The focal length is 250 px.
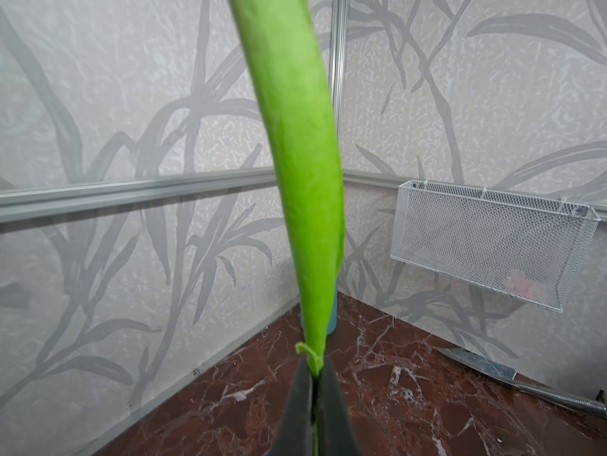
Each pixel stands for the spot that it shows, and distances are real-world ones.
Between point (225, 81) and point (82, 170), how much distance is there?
0.937 ft

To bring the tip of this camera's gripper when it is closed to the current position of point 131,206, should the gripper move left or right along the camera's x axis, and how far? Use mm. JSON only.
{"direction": "left", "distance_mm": 287}

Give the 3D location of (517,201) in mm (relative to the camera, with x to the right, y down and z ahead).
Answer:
(460, -53, 521)

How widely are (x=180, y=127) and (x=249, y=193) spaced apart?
0.663 feet

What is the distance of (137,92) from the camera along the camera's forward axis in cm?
41.1

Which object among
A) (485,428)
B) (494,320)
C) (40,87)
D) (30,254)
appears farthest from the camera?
(494,320)

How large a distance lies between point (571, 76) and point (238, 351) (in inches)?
34.54

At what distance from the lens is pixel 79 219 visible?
39.1cm

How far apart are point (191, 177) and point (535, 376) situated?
89.0 cm

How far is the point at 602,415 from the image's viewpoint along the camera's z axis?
1.494 feet

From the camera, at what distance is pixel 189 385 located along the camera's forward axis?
1.775ft

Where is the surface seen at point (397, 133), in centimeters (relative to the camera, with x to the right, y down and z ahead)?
(26.1, -24.2, 68.5)

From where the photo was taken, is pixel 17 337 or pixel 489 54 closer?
pixel 17 337

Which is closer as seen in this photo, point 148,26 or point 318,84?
point 318,84

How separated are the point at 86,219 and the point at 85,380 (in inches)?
9.99

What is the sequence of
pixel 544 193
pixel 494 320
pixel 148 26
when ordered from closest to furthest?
pixel 148 26 < pixel 544 193 < pixel 494 320

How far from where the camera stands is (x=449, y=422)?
1.535ft

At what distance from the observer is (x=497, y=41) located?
51.4 cm

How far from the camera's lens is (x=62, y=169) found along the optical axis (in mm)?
366

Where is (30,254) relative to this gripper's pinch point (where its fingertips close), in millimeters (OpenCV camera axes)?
(-367, -17, 267)

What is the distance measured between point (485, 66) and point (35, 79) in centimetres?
77.2

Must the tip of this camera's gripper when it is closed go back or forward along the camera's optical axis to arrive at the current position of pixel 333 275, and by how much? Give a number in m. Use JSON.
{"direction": "back", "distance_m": 0.017}

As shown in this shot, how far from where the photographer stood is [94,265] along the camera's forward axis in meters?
0.418

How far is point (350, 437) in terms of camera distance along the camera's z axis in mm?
60

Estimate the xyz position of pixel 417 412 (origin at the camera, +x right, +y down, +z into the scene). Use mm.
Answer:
(225, 336, 486)

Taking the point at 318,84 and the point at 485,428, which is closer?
the point at 318,84

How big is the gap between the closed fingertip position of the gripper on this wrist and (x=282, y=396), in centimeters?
50.4
